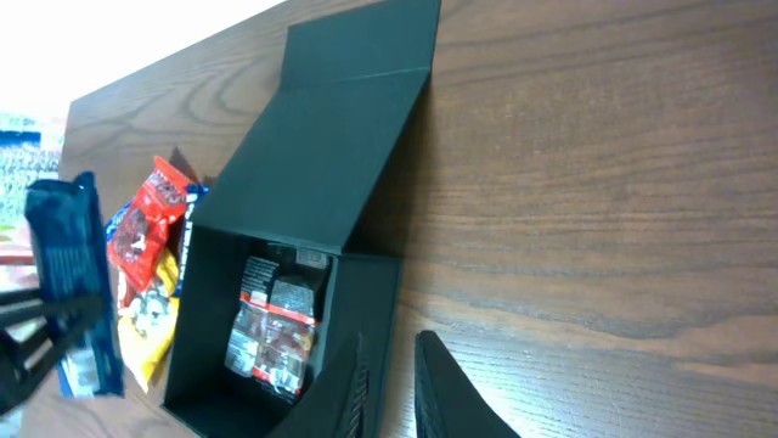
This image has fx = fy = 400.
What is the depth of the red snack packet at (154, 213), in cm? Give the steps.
Real size ≈ 15.1 cm
Edge pixels: (125, 272), (176, 169)
Size in the image = sqrt((176 - 125)^2 + (272 - 169)^2) = 115 px
Depth = focal length * real size / size in the image = 400 * 15.1 / 115 = 52.5 cm
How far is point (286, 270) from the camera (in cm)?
39.7
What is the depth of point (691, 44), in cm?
23.6
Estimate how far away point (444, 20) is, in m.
0.339
